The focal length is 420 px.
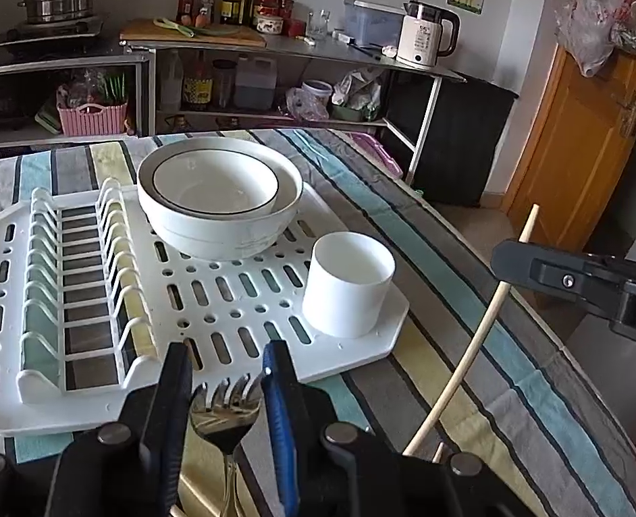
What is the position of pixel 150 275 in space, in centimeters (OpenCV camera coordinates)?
(-15.1, 1.6, 35.5)

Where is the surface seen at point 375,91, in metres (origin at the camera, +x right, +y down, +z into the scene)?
(0.268, -0.694, 1.652)

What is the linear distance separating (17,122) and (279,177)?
3.904ft

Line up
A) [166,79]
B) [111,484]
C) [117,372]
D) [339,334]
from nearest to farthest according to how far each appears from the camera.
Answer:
[111,484] < [117,372] < [339,334] < [166,79]

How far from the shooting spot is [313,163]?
605 mm

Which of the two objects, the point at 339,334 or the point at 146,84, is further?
the point at 146,84

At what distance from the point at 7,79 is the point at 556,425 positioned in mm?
1562

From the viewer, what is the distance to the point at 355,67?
1593mm

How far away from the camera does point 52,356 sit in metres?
0.25

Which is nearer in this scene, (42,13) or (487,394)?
(487,394)

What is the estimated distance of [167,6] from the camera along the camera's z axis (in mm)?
1292

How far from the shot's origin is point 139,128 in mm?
1160

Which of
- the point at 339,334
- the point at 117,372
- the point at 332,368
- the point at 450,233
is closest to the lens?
the point at 117,372

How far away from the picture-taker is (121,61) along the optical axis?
984 mm

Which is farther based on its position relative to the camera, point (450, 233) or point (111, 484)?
point (450, 233)

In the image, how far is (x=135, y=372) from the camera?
25.2 cm

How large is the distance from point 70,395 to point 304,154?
0.48 meters

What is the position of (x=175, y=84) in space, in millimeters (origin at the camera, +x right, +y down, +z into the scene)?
(-507, -653, 1380)

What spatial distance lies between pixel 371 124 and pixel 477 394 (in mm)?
1563

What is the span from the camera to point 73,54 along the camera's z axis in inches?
36.65

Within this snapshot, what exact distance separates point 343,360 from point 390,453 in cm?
24.8

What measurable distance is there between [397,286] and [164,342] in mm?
242

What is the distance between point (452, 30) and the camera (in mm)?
1298
